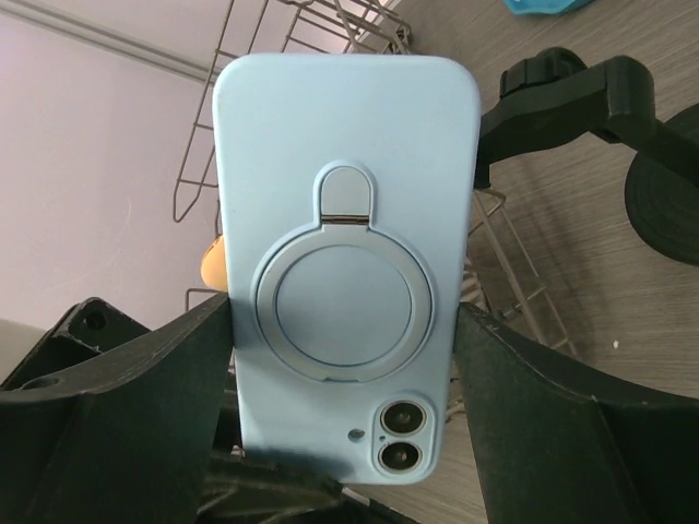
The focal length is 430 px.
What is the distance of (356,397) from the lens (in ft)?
0.495

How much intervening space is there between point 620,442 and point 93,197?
819 millimetres

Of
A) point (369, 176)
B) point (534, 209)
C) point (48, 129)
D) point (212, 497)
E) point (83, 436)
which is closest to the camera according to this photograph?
point (83, 436)

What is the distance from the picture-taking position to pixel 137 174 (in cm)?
75.7

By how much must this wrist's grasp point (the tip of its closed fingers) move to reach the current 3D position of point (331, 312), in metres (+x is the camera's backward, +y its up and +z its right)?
(0.010, 0.001, -0.004)

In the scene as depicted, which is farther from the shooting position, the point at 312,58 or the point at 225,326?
the point at 225,326

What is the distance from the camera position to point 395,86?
0.114 meters

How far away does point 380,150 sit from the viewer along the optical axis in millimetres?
120

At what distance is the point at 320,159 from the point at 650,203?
0.922 ft

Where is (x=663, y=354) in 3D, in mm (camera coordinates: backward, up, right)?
(-292, -64, 216)

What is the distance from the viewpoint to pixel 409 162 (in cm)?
12.2

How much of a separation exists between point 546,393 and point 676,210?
0.921ft

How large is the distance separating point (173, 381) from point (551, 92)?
0.508 feet

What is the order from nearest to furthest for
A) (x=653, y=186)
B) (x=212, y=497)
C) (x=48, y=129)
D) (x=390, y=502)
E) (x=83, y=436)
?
1. (x=83, y=436)
2. (x=212, y=497)
3. (x=653, y=186)
4. (x=390, y=502)
5. (x=48, y=129)

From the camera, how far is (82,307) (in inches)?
6.87

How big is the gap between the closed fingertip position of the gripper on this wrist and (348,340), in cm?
1.1

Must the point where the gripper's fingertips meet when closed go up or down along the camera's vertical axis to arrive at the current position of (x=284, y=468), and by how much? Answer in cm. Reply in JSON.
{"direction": "down", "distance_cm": 5.6}

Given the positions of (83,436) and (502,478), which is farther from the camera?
(502,478)

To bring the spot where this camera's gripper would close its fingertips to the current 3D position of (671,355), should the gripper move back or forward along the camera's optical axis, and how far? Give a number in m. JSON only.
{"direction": "forward", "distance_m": 0.139}

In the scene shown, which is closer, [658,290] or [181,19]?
[658,290]

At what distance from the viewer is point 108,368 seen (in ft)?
0.277

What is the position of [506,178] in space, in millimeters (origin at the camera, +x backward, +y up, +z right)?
(-428, 83, 156)

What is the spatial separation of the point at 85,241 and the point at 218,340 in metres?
0.696

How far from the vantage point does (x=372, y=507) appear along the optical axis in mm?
530

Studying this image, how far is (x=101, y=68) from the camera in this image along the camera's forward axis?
29.66 inches

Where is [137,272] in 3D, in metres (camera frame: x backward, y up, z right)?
(-0.732, -0.019, -0.368)

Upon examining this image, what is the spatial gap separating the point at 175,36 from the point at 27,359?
0.771 meters
